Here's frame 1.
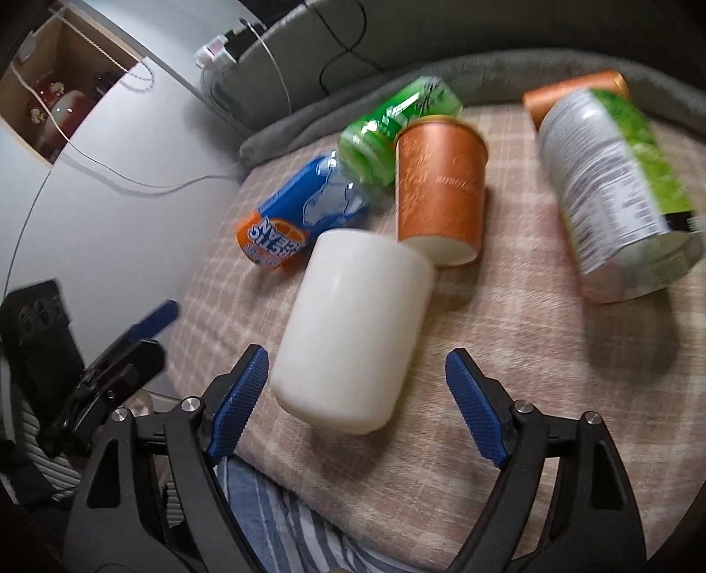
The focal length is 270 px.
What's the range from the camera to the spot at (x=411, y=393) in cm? approximately 14.3 centimeters
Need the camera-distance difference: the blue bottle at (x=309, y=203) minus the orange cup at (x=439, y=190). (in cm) approximately 7.6 centimeters
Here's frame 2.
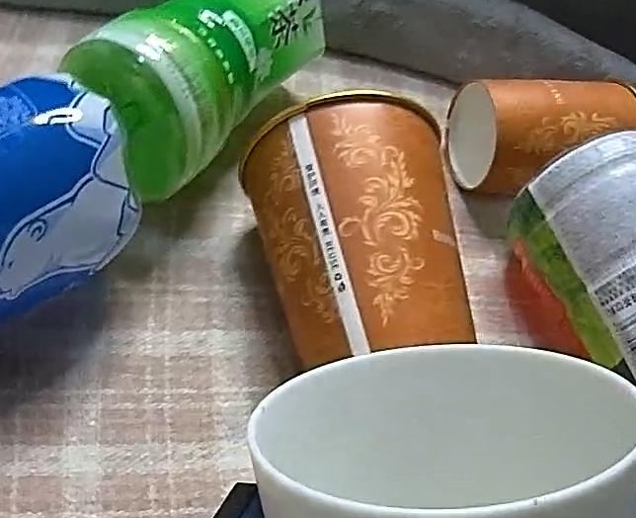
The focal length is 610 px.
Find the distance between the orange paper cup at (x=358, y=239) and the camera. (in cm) approximately 16.8 centimeters
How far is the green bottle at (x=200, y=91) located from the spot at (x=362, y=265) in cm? approximately 7.7 centimeters
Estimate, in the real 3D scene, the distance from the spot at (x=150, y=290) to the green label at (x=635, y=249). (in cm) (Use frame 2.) approximately 16.8 centimeters
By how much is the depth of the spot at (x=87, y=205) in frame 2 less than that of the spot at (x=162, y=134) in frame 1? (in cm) 22.6 centimeters
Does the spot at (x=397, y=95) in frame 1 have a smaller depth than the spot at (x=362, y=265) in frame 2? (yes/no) no
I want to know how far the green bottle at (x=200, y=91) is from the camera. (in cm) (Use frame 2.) approximately 18.6 centimeters
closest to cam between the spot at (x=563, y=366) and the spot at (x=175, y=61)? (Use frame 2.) the spot at (x=563, y=366)
